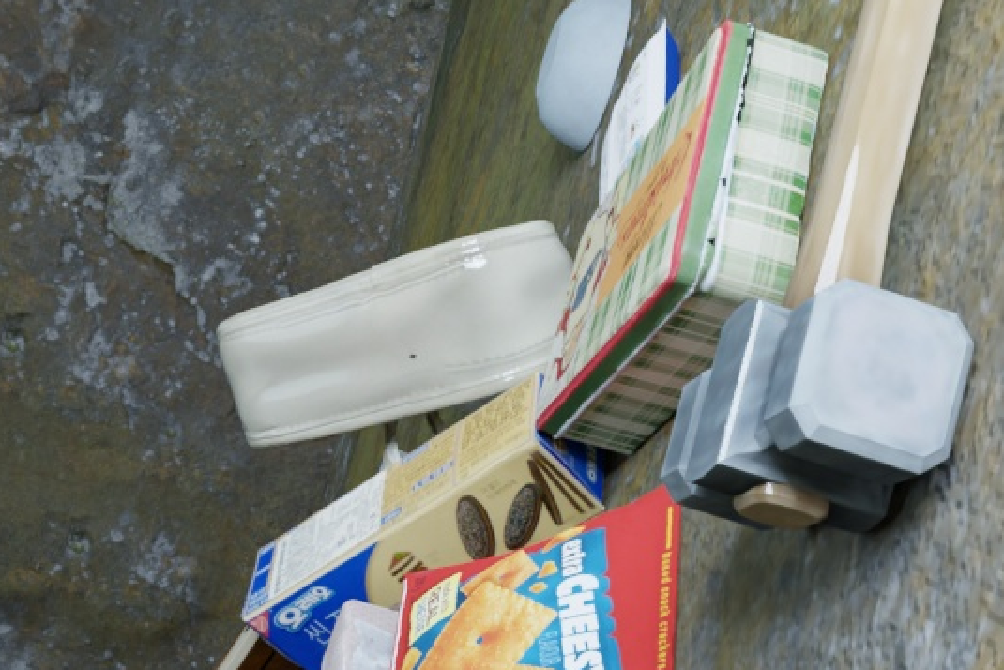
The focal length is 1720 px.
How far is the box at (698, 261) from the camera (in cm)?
72.6
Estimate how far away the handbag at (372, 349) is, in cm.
100.9
